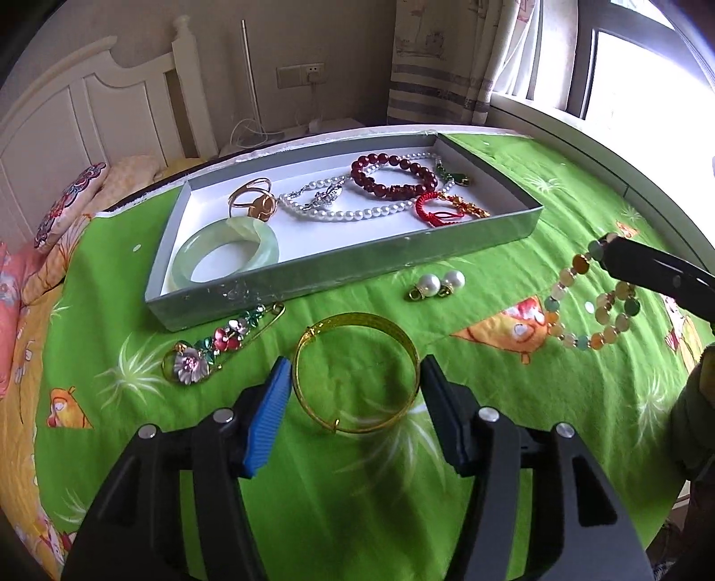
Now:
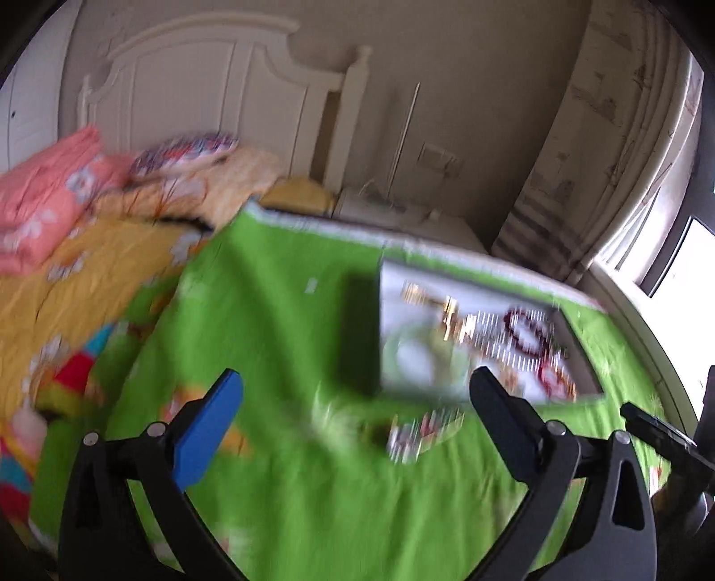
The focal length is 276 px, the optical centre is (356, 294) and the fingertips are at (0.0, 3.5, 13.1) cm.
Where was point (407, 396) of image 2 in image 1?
[185, 306]
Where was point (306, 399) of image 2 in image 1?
[115, 359]
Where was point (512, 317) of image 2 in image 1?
[365, 167]
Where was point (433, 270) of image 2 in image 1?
[255, 166]
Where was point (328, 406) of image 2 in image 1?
[135, 356]
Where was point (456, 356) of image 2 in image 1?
[260, 229]
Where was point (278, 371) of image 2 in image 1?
[101, 342]
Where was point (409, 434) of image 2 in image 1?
[200, 349]
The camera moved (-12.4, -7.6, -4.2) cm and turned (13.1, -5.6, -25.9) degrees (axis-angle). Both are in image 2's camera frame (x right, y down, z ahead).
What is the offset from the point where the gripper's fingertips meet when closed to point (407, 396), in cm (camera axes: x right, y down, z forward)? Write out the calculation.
In image 1: (185, 306)
Lens distortion: too large to triangulate
Depth ≈ 18.2 cm
Right of the camera ≈ 3.6 cm
Down from the camera ≈ 7.2 cm
Offset = (right, down, depth) - fingertips = (3.6, 7.2, 18.2) - (0.0, 3.5, 13.1) = (3.6, 3.7, 5.1) cm
Would closing now pinch that exact spot? no
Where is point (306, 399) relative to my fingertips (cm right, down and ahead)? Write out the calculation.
In image 1: (115, 359)
Lens distortion: too large to triangulate
Depth ≈ 18.4 cm
Right of the camera ≈ -3.5 cm
Down from the camera ≈ 7.5 cm
Offset = (right, down, depth) - fingertips = (-3.5, 7.5, 18.4) - (0.0, 3.5, 13.1) = (-3.5, 4.0, 5.3) cm
Would closing now pinch that exact spot? no
